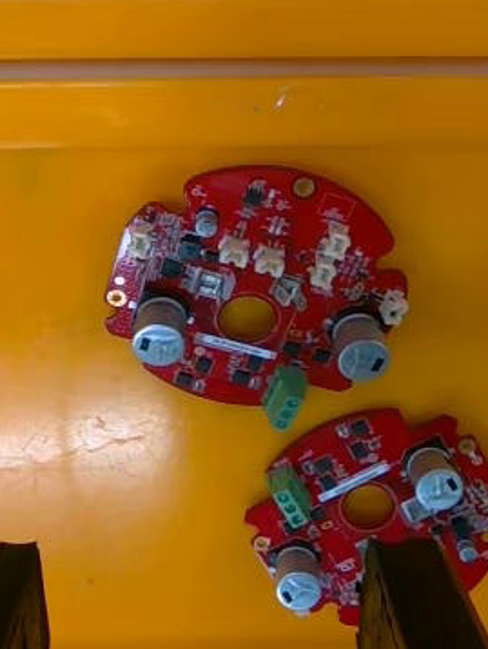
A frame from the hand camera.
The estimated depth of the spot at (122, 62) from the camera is 14.0 centimeters.
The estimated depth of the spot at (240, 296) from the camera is 22.6 centimeters.
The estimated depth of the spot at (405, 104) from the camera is 14.5 centimeters.
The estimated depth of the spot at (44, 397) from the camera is 25.1 centimeters.
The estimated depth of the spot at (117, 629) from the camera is 31.1 centimeters.
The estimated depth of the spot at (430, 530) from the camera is 27.8 centimeters.
